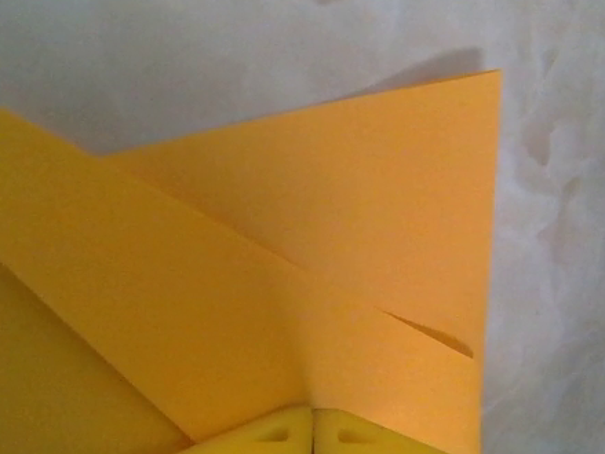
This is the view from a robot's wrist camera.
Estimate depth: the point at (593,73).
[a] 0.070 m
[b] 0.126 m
b
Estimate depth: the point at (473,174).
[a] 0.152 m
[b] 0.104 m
b
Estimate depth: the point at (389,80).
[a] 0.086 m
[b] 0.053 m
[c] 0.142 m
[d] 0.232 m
a
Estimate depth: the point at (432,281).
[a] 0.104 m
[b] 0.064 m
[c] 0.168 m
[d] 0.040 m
a
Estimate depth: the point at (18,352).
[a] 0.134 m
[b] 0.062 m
b
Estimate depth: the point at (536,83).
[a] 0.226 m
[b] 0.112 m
b
